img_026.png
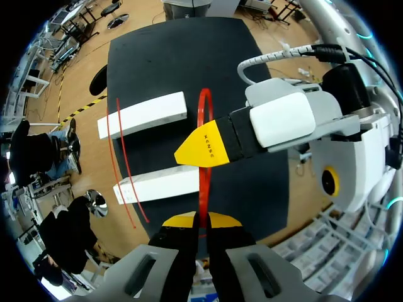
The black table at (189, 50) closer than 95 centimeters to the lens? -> Yes.
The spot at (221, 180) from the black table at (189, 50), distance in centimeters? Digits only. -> 53.2
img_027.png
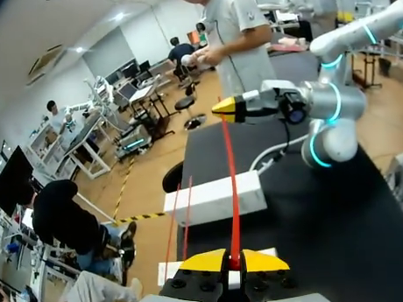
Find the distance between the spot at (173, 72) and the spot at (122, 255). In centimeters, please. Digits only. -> 362.5
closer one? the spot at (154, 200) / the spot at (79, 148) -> spot at (154, 200)
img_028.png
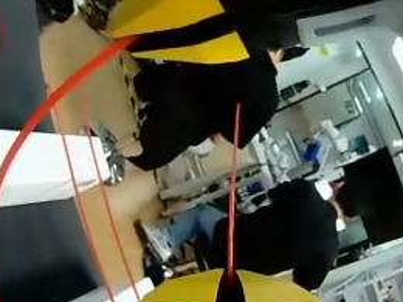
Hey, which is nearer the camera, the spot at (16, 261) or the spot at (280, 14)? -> spot at (280, 14)
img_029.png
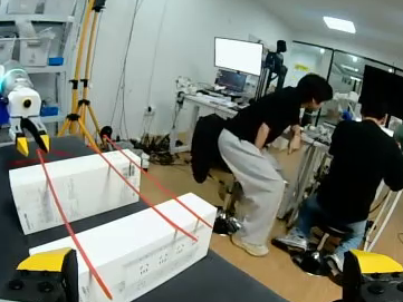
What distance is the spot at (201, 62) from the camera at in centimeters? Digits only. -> 345.7
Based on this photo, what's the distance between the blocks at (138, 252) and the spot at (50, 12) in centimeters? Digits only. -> 200.4
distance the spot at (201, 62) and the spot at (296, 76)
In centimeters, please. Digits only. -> 301.9
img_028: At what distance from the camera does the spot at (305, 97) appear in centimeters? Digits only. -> 524.0
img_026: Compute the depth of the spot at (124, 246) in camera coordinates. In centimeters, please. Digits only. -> 127.0
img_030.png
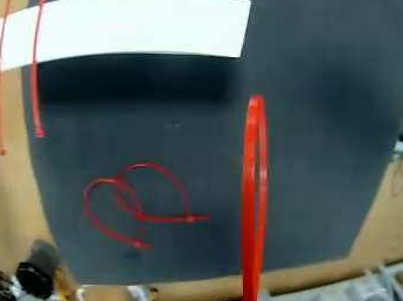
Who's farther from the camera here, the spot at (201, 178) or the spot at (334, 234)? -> spot at (334, 234)
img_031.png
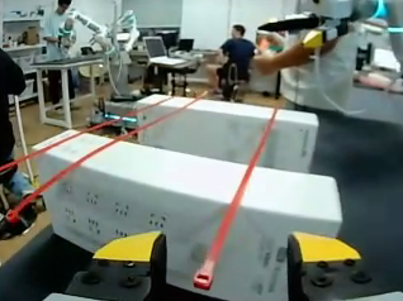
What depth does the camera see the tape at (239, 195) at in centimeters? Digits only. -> 17.6
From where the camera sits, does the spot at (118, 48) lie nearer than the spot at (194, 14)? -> Yes.
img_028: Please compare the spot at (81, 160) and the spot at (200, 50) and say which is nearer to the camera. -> spot at (200, 50)
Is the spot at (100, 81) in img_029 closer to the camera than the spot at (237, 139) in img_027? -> No.
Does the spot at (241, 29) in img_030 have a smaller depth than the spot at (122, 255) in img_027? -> Yes.
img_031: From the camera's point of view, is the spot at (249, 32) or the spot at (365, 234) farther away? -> spot at (249, 32)
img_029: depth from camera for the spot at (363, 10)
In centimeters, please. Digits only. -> 245.9
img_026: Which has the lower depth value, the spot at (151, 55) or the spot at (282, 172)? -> spot at (151, 55)
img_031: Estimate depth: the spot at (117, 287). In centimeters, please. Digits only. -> 7.4
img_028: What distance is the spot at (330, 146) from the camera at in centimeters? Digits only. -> 307.1
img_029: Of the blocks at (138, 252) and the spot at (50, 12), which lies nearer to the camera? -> blocks at (138, 252)
